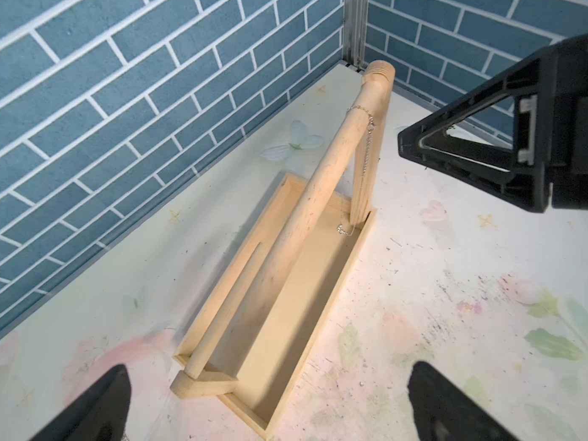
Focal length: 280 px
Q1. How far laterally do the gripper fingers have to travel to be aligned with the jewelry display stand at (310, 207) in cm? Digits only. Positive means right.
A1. 2.7

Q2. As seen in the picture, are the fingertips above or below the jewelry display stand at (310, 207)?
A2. below

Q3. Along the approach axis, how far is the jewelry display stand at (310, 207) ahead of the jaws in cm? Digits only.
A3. 10.3

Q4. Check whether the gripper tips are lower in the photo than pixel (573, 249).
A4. yes

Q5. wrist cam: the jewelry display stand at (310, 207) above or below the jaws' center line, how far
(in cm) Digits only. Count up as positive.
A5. 0.3

